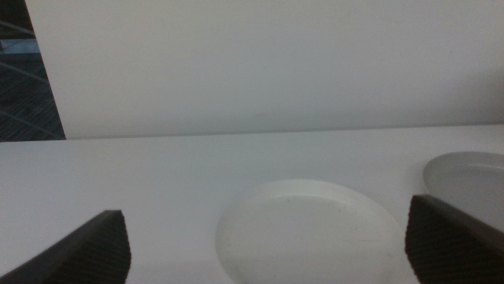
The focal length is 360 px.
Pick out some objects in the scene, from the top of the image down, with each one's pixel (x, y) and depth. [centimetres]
white plate: [472, 182], 45.1 cm
white plate: [287, 231], 37.3 cm

